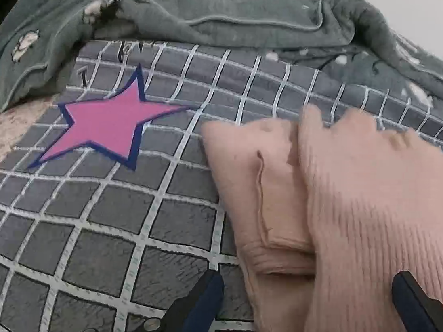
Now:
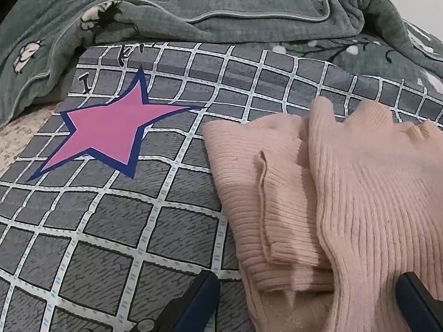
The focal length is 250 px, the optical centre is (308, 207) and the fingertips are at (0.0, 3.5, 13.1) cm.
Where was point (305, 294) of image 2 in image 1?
[297, 277]
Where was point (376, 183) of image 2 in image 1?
[360, 185]
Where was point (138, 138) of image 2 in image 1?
[137, 133]
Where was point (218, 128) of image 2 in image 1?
[214, 128]
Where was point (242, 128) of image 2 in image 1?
[237, 129]
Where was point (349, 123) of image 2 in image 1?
[335, 129]
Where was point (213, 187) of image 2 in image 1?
[211, 182]
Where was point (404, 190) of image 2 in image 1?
[386, 192]
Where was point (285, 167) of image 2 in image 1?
[277, 166]
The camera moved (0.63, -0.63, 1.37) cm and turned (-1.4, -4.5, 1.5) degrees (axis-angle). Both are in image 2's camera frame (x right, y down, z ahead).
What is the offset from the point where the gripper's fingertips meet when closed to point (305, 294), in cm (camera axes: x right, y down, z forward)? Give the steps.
Match in image 1: (297, 277)
Lens distortion: small
Corrected for the turn = (297, 277) rotated by (1.4, 4.5, -1.5) degrees = (318, 270)
Shift in y = 270 - 294 = -24 px
Pixels from centre = 270 - 207 = 63 px
Depth = (focal length · move down - pixels from centre · move ahead) / shift = (250 · (-0.63) - 63 · 1.37) / (-24) = (-157.5 - 86.31) / (-24) = -243.81 / (-24) = 10.2 cm
Right of the camera ≈ -0.1 cm
Down from the camera ≈ 3.7 cm
From the fingertips = (right, down, depth) - fingertips = (-0.1, 3.7, 10.2) - (0.0, 3.5, 13.1) = (-0.1, 0.2, -2.9) cm
Between the fingers? maybe
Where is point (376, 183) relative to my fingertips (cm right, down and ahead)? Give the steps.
Match in image 1: (360, 185)
Lens distortion: small
Corrected for the turn = (360, 185) rotated by (1.4, 4.5, -1.5) degrees = (380, 177)
Shift in y = 177 - 183 = -6 px, too small to triangulate
Estimated depth ≈ 13.8 cm
Right of the camera ≈ 3.9 cm
Down from the camera ≈ -1.4 cm
From the fingertips = (right, down, depth) - fingertips = (3.9, -1.4, 13.8) - (0.0, 3.5, 13.1) = (3.9, -4.9, 0.7) cm
Between the fingers? no
